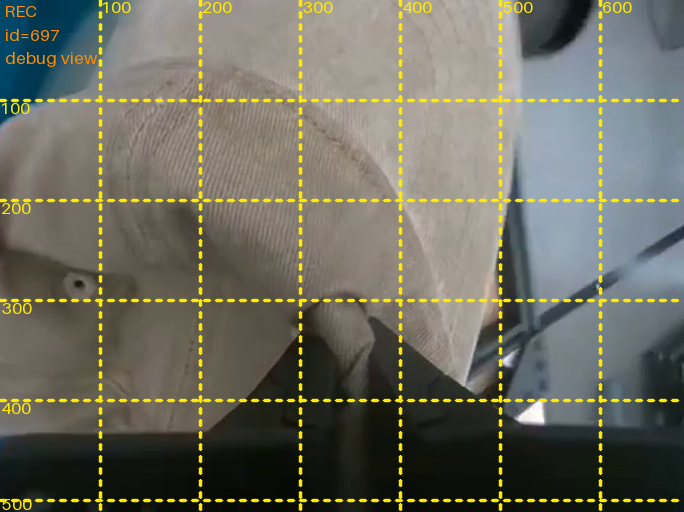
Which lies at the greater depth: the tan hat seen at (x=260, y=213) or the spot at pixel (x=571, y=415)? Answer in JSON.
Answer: {"estimate": "spot at pixel (x=571, y=415)"}
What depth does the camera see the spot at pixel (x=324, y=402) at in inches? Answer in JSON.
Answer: {"estimate_in": 2.6}
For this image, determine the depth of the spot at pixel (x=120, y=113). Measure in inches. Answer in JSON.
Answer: {"estimate_in": 3.6}
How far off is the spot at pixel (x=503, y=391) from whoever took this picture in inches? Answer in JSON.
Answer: {"estimate_in": 15.1}
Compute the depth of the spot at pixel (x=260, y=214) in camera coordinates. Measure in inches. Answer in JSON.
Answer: {"estimate_in": 3.7}
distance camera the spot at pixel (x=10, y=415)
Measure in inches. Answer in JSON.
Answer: {"estimate_in": 4.9}
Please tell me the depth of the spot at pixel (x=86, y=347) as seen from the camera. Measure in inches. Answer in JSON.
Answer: {"estimate_in": 4.9}
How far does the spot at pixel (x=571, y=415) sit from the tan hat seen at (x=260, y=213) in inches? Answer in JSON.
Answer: {"estimate_in": 100.1}
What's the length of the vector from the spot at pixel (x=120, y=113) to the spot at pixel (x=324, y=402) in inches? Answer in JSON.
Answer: {"estimate_in": 2.8}
